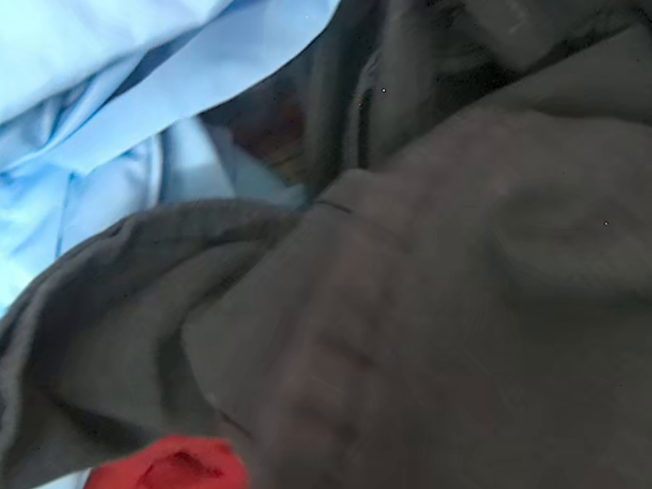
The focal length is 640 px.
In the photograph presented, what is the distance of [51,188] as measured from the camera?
0.723 ft

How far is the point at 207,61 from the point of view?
0.642 feet

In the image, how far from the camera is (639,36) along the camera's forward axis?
0.199 meters

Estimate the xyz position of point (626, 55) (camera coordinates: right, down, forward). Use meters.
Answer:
(0.093, -0.055, 0.198)

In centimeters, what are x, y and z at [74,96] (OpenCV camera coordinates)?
(-8.0, -4.4, 19.9)

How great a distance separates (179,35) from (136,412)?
100 mm

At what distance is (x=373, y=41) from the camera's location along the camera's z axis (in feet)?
0.632

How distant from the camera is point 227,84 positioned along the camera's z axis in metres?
0.200

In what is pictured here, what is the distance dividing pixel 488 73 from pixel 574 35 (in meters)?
0.034

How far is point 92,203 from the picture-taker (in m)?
0.210

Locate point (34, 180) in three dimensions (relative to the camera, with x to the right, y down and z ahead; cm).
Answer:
(-10.3, -2.1, 22.2)

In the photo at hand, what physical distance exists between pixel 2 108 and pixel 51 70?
17mm

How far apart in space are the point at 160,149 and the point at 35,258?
5.6cm

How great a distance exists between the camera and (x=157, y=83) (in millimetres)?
197

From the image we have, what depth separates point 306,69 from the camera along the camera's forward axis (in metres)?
0.212

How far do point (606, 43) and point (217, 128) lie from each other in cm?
13.4

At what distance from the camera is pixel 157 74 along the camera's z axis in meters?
0.195
